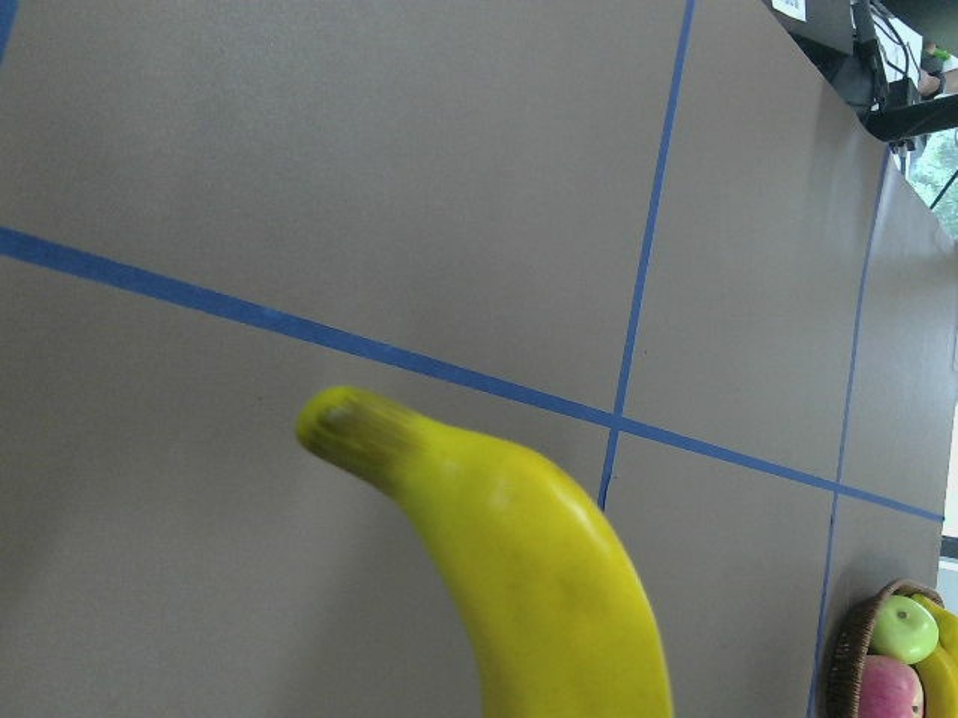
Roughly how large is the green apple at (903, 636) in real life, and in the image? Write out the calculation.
Real size ≈ 6.8 cm
Edge pixels: (896, 658), (916, 602)
Apparent size = √((916 − 896)² + (658 − 602)²) = 59 px
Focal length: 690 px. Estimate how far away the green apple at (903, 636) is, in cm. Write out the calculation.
Depth = focal length × real size / apparent size = 690 × 6.8 / 59 = 79.5 cm
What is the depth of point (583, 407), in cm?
47.0
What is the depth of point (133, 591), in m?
0.286
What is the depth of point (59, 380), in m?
0.266
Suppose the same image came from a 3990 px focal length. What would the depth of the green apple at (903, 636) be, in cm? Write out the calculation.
Depth = focal length × real size / apparent size = 3990 × 6.8 / 59 = 459.9 cm
